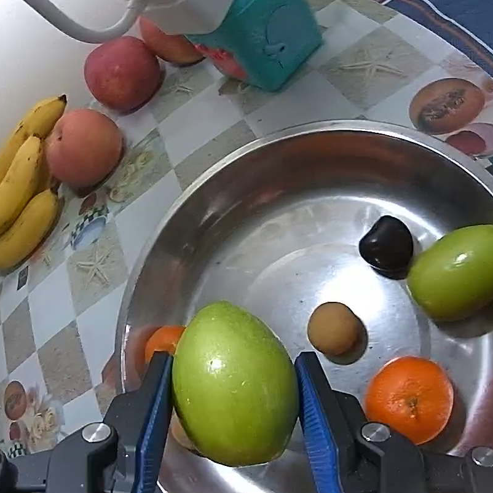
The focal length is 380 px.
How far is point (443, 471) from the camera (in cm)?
6.3
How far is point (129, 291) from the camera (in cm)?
22.3
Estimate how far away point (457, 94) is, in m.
0.180
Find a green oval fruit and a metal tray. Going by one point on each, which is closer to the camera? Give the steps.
Green oval fruit: at (233, 382), depth ≈ 9.5 cm
Metal tray: at (264, 235), depth ≈ 22.1 cm
Comparison: 9.5 < 22.1
Closer: green oval fruit
